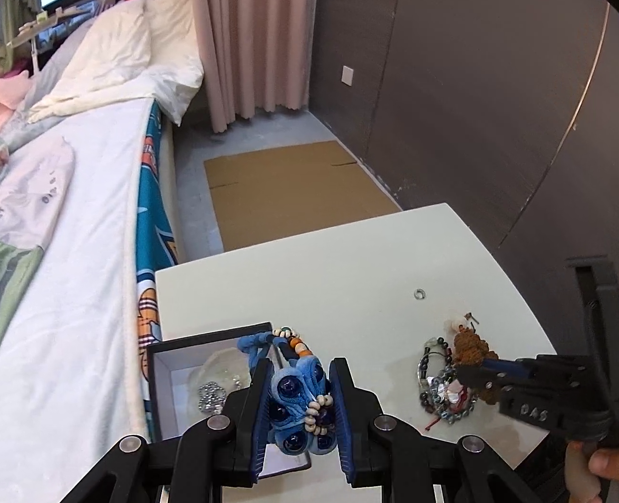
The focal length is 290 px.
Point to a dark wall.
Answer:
(512, 79)

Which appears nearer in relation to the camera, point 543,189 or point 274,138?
point 543,189

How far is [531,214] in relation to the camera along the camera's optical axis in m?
0.59

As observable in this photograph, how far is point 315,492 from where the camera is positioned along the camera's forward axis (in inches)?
7.09

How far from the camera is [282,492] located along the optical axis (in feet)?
0.58

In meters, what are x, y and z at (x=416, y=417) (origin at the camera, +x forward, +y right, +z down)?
(0.230, 0.103, 0.152)

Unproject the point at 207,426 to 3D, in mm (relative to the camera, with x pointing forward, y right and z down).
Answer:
(69, -29, 49)

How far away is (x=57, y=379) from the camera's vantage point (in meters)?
0.21

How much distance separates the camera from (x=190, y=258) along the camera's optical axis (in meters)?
0.90

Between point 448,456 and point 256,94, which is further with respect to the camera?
point 256,94

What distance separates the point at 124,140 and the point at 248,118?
45.74 inches

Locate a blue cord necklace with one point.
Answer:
[298, 403]

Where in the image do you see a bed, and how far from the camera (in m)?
(74,246), 0.330 m

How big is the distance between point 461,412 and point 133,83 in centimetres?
122.6

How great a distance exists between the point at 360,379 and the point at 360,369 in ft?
0.03

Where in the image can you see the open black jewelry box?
(164, 379)

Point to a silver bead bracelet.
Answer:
(210,396)

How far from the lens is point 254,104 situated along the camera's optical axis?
1.49 metres

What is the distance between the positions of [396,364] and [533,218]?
618mm

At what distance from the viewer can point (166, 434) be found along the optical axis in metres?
0.17

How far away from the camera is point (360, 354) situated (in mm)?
272

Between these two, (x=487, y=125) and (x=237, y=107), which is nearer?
(x=487, y=125)
